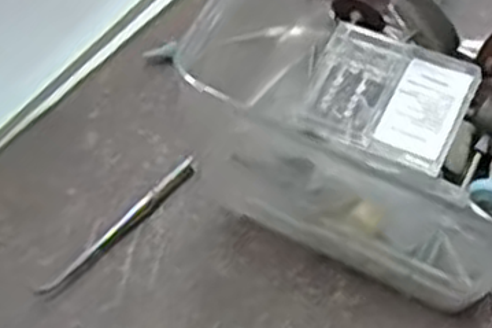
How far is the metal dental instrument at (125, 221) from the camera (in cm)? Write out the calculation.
Endpoints: (44, 296), (194, 163)
Physical span ≈ 5.9 cm
Apparent span = √((194 − 44)² + (296 − 163)²) = 200 px
Focal length ≈ 930 px
Depth = focal length × physical span ÷ apparent span = 930 × 5.9 ÷ 200 = 27.4 cm
